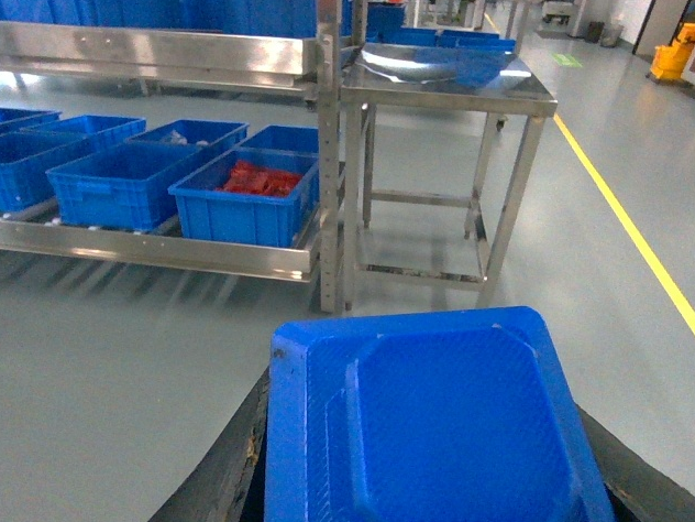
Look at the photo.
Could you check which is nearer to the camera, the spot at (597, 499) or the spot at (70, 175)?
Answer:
spot at (597, 499)
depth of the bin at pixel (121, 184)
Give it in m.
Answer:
1.31
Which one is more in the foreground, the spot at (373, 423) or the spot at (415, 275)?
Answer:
spot at (373, 423)
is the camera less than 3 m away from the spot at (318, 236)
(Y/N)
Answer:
Y.
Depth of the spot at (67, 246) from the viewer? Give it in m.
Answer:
1.37
